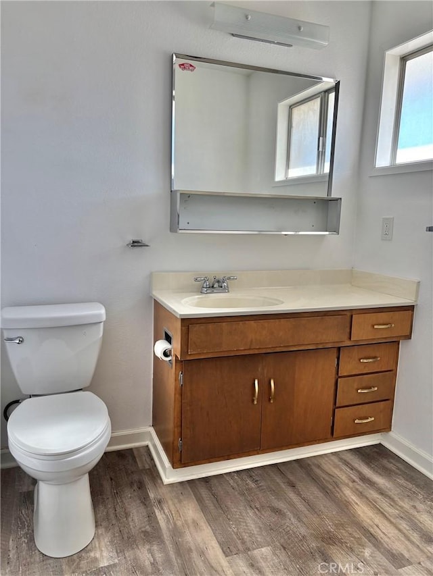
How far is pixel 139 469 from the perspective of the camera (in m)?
2.10

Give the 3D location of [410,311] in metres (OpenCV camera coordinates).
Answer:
(1.00, 0.12, 2.22)

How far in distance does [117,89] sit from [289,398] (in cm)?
170

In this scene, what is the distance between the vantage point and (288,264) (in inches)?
98.8

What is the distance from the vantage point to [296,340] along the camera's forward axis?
6.62ft

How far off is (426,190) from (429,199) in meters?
0.05

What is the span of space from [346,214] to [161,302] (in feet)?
4.21

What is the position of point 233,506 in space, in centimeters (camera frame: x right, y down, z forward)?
(7, 94, 184)

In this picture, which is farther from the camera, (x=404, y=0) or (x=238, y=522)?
(x=404, y=0)

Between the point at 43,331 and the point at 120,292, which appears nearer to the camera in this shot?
the point at 43,331

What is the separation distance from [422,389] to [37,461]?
1.81 meters

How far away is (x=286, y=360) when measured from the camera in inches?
81.0

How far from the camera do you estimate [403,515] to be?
71.5 inches

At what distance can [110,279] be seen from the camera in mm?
2160

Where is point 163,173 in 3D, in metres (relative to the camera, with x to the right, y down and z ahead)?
(-0.27, -0.58, 2.18)

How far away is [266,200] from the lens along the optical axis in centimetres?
239

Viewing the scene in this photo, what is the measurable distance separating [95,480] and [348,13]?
2774mm

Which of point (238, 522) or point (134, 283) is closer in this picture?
point (238, 522)

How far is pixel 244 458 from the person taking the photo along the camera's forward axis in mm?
2123

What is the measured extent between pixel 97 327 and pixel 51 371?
0.27 meters

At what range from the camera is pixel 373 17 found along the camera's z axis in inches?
94.7
